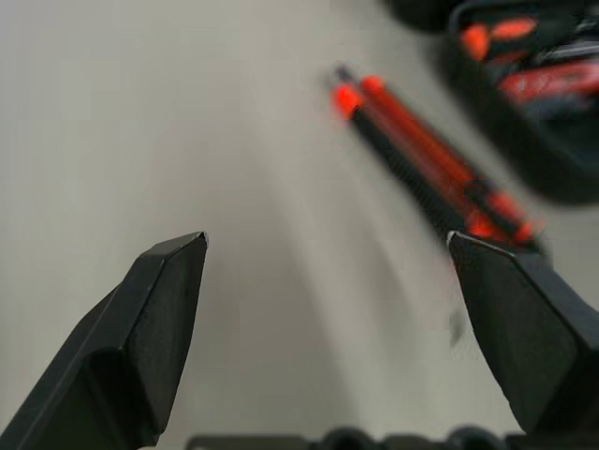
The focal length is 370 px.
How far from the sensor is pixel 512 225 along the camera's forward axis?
0.15 meters

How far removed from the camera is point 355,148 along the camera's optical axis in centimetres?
18.5

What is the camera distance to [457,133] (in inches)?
7.84

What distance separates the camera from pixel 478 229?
0.505 ft

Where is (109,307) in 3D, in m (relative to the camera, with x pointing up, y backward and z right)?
(-0.014, -0.064, -0.033)

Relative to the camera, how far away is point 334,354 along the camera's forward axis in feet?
0.44

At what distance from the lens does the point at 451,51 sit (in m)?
0.20

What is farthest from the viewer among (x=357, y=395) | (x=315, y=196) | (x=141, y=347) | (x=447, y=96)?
(x=447, y=96)

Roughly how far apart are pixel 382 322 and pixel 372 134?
3.61 inches

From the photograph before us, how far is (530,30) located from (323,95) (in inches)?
5.28

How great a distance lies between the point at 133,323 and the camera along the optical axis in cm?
6.1

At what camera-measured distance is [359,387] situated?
0.13m

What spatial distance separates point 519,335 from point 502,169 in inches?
5.67

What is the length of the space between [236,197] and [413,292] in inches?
3.32

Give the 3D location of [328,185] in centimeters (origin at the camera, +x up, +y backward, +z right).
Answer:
(1.9, -17.1, 1.4)

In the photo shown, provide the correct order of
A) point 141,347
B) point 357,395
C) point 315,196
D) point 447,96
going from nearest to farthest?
point 141,347 < point 357,395 < point 315,196 < point 447,96

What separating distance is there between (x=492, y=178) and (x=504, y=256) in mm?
126

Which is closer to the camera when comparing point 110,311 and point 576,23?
point 110,311

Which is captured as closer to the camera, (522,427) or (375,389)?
(522,427)

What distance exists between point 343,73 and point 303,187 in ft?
0.27

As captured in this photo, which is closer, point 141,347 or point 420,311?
point 141,347

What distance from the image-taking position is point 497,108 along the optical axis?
18.5 centimetres

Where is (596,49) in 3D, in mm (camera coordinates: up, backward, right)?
(108, -221, 182)
